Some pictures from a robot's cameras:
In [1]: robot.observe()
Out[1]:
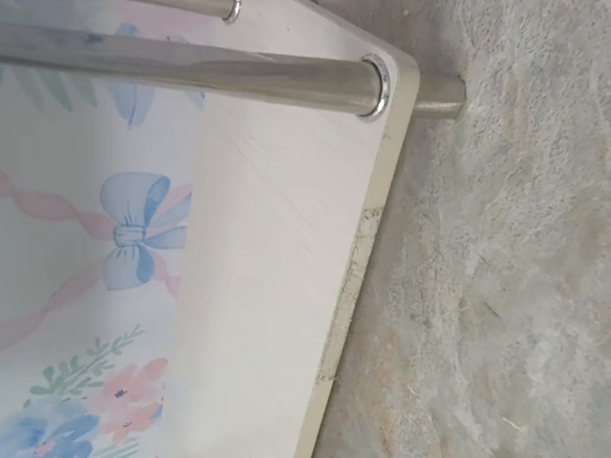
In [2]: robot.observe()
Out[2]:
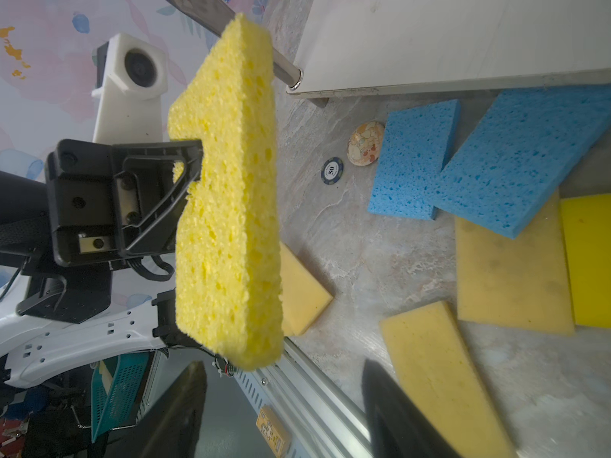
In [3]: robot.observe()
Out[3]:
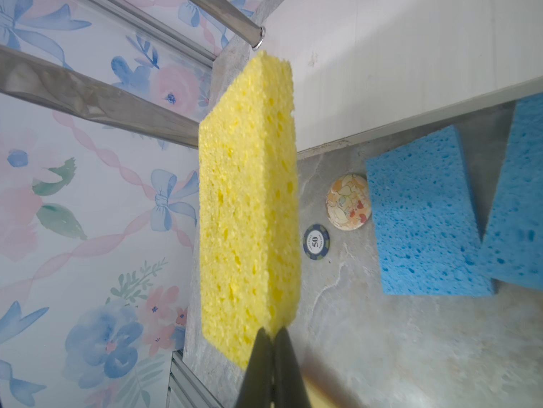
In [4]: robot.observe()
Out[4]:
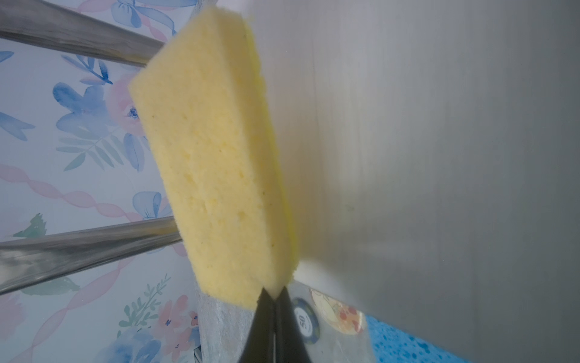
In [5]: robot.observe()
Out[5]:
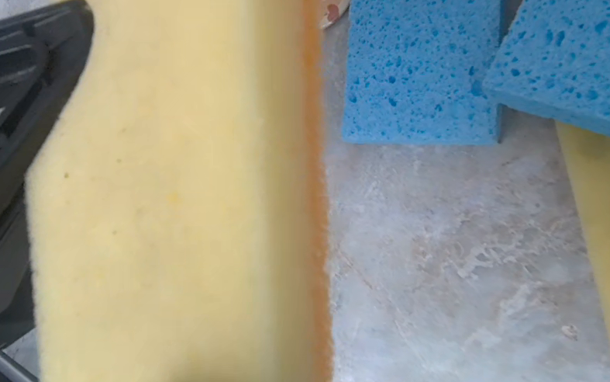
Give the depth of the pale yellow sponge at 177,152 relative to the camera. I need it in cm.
8.8

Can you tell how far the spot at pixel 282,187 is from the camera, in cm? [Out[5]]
8.0

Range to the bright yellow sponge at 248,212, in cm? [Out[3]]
10.1

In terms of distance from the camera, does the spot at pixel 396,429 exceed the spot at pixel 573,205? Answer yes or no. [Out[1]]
yes

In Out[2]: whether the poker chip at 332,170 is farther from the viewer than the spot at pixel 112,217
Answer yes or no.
yes

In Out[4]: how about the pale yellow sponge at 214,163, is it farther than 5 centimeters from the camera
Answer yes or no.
yes

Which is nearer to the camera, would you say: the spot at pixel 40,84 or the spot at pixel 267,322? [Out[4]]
spot at pixel 267,322

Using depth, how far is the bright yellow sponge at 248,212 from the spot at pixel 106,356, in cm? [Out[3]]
59.3

